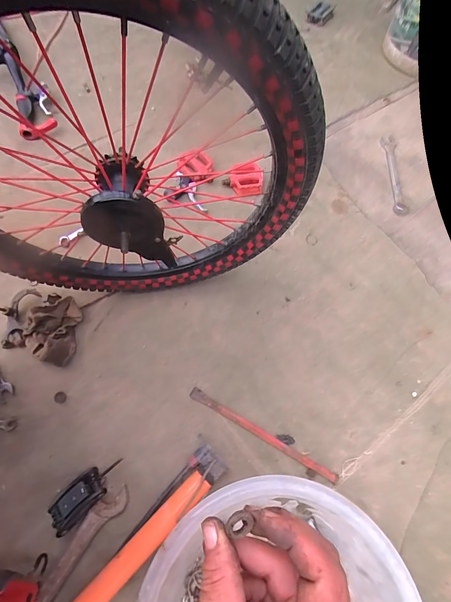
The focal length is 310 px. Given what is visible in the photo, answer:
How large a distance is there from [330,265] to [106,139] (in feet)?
2.04

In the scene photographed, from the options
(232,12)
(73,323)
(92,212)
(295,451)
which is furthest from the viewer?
(73,323)

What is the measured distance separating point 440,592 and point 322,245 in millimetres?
599

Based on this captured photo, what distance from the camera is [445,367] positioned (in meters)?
0.59

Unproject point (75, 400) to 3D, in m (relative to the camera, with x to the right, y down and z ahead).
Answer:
(-0.263, 0.174, 0.545)

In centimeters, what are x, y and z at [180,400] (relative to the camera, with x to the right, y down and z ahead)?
(-7.9, 17.5, 54.7)

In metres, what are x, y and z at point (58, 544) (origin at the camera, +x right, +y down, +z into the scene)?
(-0.245, 0.357, 0.457)

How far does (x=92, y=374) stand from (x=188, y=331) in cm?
18.6

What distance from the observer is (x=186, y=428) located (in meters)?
0.53

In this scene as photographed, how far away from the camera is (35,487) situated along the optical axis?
1.607 ft

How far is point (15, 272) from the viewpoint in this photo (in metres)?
0.49

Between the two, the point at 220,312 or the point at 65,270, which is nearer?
the point at 65,270

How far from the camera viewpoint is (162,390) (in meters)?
0.55

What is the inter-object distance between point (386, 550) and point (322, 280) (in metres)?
0.44

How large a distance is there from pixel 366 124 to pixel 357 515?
0.83m

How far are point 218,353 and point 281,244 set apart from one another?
0.27 metres

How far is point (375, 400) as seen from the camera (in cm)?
56.5

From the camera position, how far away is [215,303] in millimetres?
617

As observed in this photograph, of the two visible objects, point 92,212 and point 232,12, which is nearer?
point 232,12

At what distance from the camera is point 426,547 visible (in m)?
0.48

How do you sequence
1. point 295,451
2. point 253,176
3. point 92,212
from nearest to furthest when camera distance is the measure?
point 92,212
point 295,451
point 253,176

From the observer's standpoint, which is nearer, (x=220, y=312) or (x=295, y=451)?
(x=295, y=451)

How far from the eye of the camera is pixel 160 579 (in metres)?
0.37
